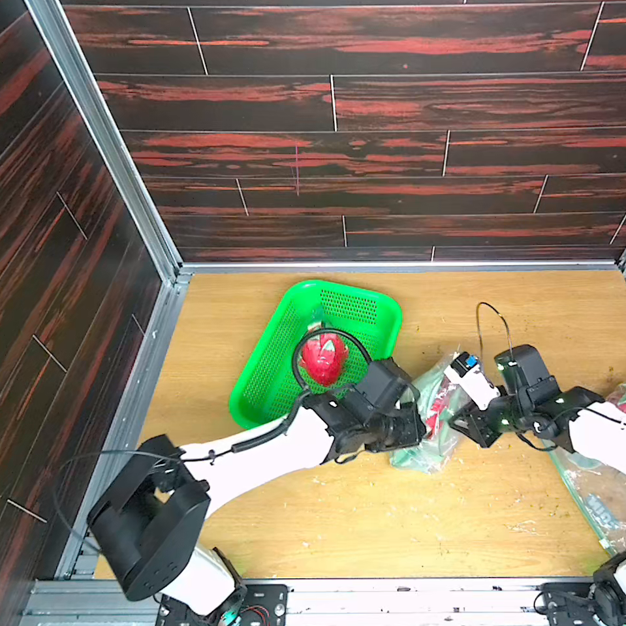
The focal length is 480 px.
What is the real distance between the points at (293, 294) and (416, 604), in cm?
64.9
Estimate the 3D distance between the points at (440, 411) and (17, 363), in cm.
69.6
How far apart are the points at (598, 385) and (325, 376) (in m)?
0.577
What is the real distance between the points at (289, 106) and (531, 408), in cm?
69.8
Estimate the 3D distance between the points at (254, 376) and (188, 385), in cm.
18.1
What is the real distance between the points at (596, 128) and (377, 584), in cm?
94.5
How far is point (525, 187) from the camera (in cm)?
106.8
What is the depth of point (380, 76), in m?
0.864
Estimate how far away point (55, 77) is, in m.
0.854
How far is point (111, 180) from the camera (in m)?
1.015
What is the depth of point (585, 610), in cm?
74.4
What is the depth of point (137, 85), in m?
0.895
